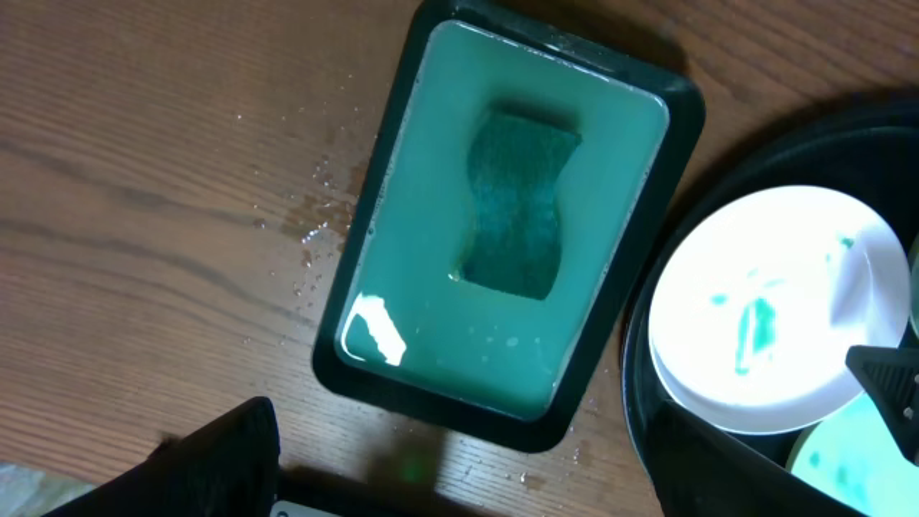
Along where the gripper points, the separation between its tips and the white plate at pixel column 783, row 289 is 226 mm.
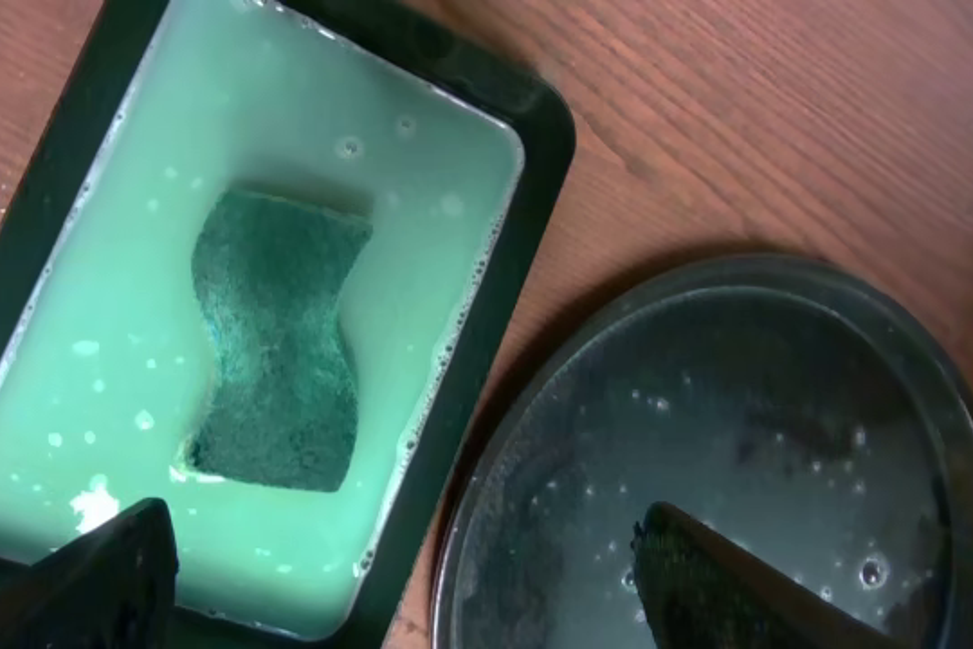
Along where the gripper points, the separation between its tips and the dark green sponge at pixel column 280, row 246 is 148 mm.
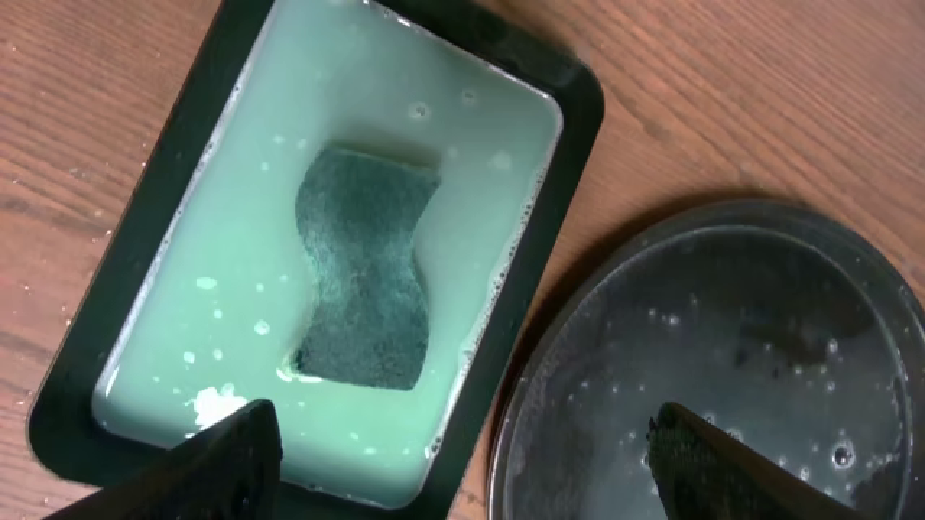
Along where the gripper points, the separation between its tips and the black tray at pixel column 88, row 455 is 79 mm.
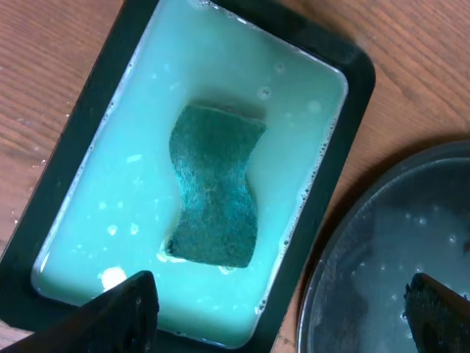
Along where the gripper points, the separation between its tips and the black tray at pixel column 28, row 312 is 77 mm.
